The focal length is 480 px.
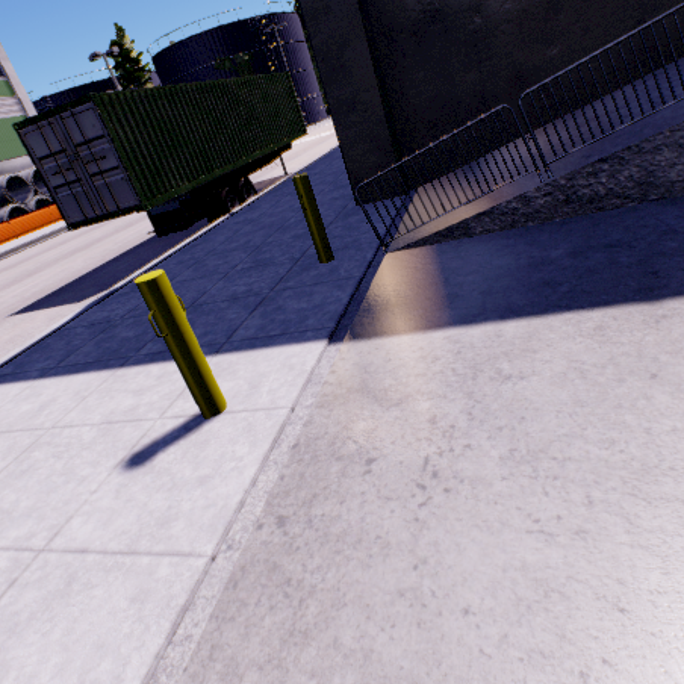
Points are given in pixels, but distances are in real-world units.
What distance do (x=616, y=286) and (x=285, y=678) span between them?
11.6ft

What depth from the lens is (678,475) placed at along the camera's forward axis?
7.37ft

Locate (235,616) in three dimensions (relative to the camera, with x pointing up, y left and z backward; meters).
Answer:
(-1.26, 0.49, -2.31)

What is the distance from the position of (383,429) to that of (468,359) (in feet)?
2.92

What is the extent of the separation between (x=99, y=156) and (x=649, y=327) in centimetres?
1057

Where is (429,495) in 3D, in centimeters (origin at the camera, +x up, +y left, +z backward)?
(-80, -46, -259)

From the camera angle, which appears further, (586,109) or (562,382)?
(586,109)

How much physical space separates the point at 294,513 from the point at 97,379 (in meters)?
3.50

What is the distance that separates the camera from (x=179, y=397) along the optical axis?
14.2 feet

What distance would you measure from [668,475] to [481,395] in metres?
1.12

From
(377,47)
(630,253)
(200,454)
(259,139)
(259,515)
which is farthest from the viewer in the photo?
(259,139)

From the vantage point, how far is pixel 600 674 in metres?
1.70

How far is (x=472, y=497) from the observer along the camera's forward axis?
2.49m

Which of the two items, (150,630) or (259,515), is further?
(259,515)

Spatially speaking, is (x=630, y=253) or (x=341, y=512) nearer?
(x=341, y=512)

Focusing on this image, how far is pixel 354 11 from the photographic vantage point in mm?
7459

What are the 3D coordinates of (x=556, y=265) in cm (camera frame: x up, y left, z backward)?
(72, -202, -451)

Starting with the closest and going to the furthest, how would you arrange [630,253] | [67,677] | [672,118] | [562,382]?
[67,677] → [562,382] → [630,253] → [672,118]

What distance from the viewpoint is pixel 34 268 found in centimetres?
1657

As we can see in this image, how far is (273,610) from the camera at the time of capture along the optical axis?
228 cm

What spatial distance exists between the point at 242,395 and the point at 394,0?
286 inches

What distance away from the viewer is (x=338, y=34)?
7686 mm

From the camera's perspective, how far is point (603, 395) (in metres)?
2.84
